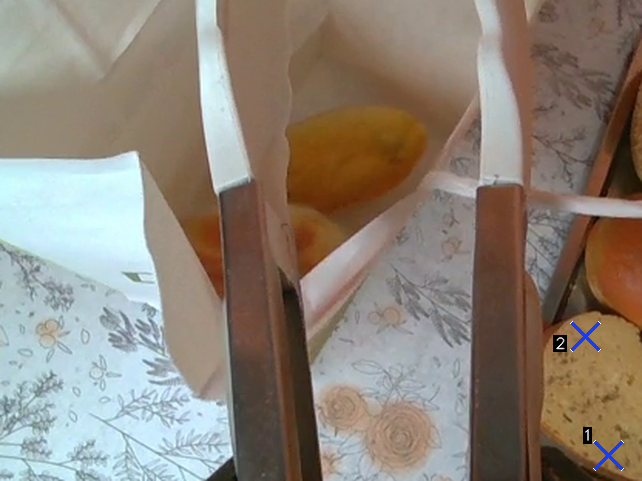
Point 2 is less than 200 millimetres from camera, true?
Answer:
no
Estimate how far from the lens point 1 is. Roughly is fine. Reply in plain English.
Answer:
About 348 millimetres from the camera.
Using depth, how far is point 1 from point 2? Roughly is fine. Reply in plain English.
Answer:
75 millimetres
